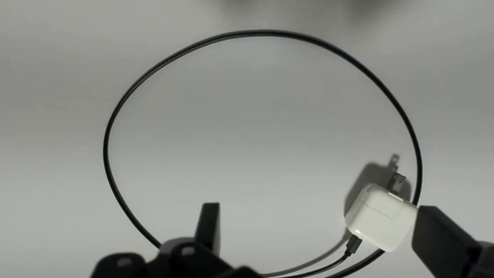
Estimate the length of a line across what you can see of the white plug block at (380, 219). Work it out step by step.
Real size: about 4.5 cm
Endpoints: (368, 241), (395, 194)
Apparent size = sqrt((395 - 368)^2 + (241 - 194)^2) = 54 px
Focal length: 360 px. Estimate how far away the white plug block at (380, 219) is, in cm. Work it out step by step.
Depth = focal length * real size / apparent size = 360 * 4.5 / 54 = 30.0 cm
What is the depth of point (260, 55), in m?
0.311
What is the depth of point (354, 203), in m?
0.318
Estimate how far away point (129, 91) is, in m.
0.324
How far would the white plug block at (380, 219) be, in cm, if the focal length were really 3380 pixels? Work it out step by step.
Depth = focal length * real size / apparent size = 3380 * 4.5 / 54 = 281.7 cm
